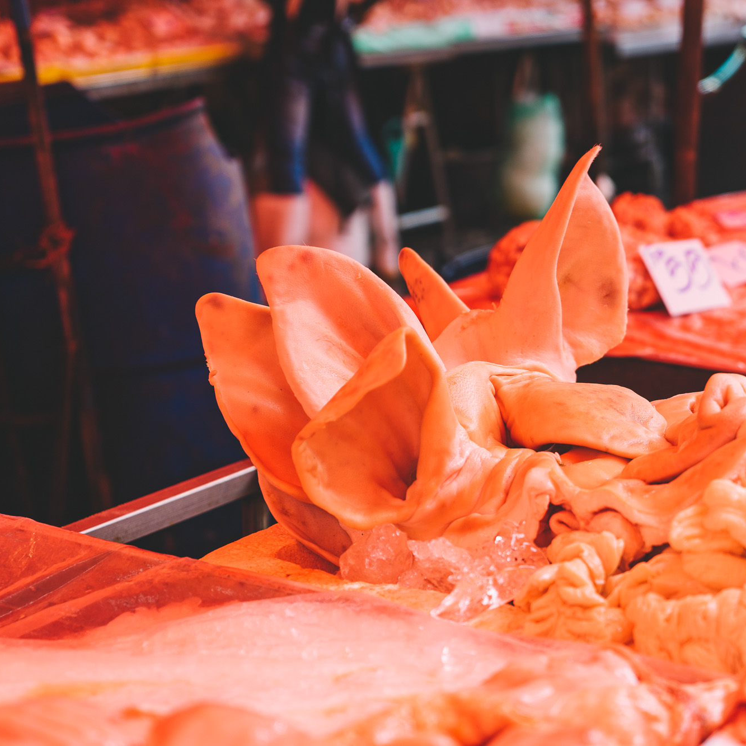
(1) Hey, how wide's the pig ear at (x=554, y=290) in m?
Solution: Roughly 0.10 metres
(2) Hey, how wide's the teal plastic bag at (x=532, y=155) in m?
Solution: Roughly 0.15 metres
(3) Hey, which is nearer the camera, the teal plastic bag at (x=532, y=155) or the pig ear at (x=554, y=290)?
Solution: The pig ear
